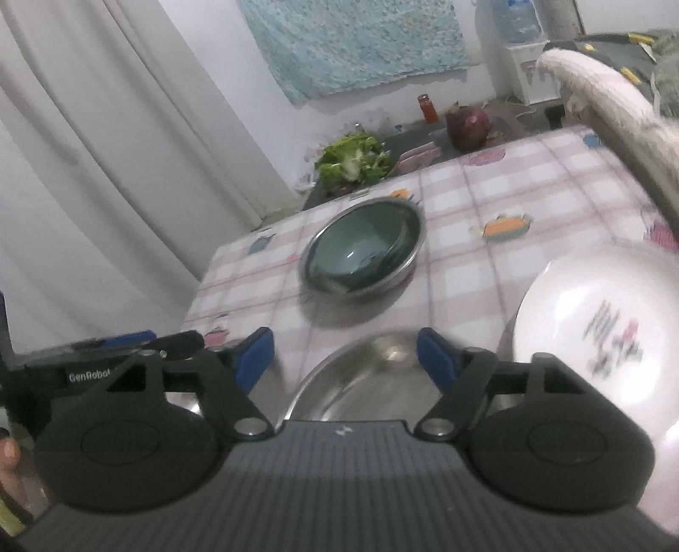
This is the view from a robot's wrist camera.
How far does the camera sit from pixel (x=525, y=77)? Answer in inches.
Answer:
53.2 inches
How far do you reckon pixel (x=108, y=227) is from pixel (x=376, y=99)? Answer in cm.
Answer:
172.8 centimeters
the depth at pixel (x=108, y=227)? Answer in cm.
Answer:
108.1 centimeters
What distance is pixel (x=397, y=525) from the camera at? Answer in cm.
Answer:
3.3 centimeters
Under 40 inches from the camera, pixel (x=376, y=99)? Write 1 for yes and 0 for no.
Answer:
0
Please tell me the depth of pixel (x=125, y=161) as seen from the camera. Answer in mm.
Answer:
1161 millimeters
